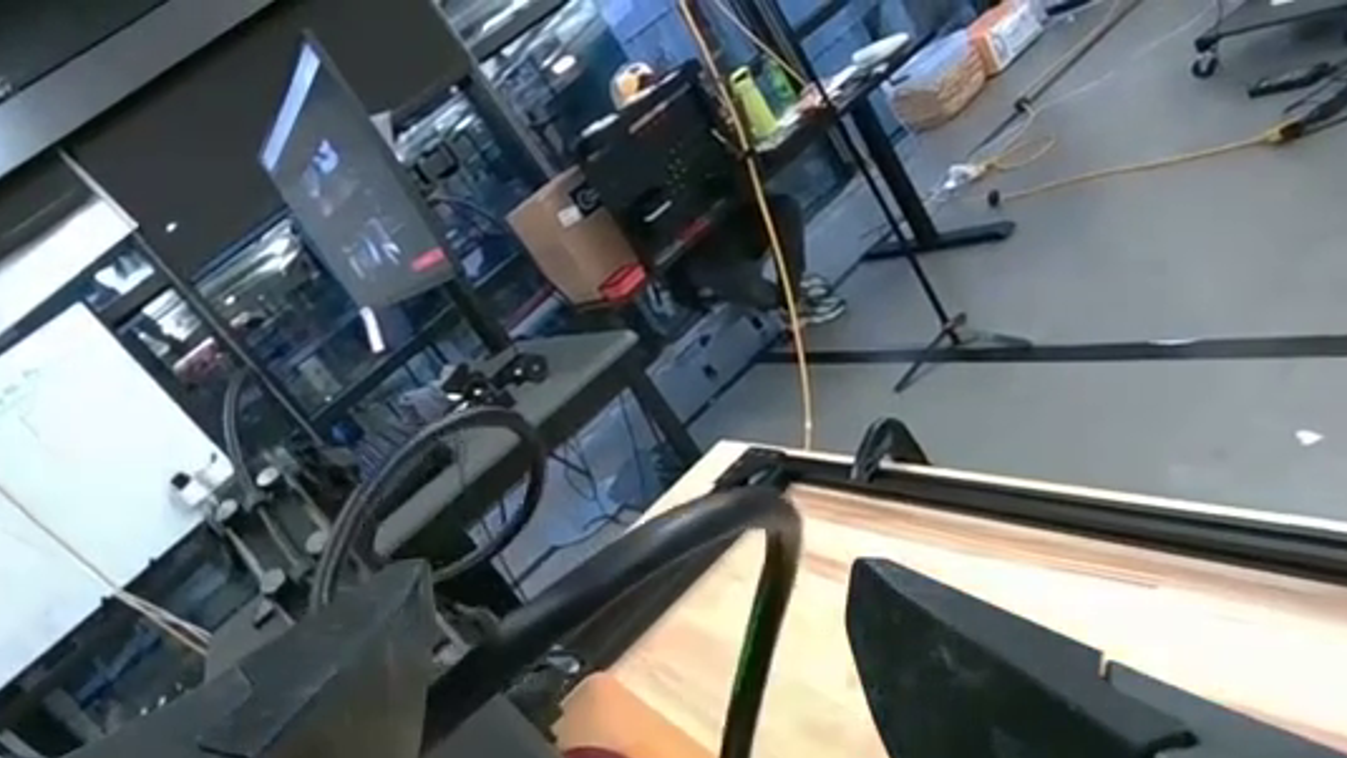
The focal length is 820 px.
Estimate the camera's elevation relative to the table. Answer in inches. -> It's 16.6 inches up.
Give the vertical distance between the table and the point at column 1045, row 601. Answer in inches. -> It's 0.0 inches up.
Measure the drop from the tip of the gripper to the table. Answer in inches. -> The tips are 14.3 inches up.
